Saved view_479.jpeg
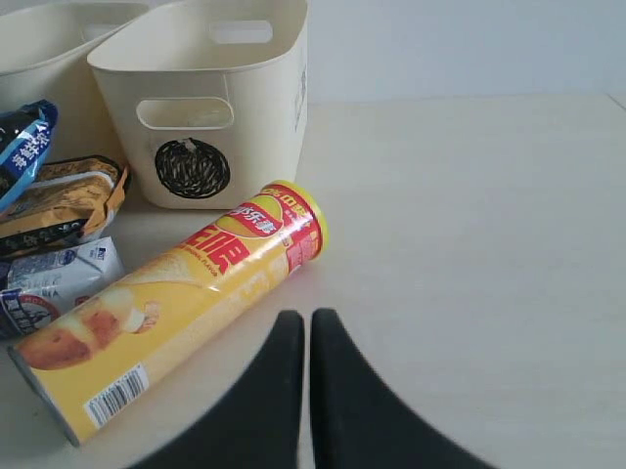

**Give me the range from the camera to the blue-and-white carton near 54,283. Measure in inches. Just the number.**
13

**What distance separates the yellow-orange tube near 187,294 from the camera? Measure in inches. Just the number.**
12

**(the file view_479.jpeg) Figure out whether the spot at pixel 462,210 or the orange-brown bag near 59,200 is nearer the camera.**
orange-brown bag near 59,200

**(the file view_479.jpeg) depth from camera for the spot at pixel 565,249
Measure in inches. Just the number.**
15

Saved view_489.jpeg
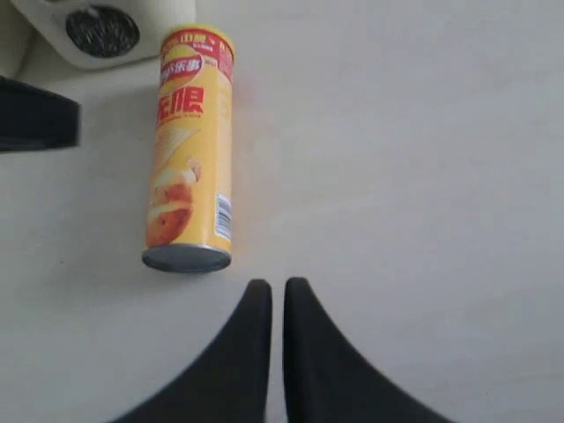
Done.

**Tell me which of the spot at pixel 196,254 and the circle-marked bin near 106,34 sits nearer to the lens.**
spot at pixel 196,254

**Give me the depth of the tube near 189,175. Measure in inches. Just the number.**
13

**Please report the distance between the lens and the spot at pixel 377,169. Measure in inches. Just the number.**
15

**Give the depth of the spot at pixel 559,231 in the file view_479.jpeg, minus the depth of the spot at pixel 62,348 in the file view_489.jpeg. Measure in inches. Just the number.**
2

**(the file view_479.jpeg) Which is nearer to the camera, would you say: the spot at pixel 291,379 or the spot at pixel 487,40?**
spot at pixel 291,379

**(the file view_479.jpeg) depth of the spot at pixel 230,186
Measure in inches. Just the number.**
17

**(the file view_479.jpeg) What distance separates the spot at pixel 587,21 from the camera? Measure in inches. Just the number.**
23

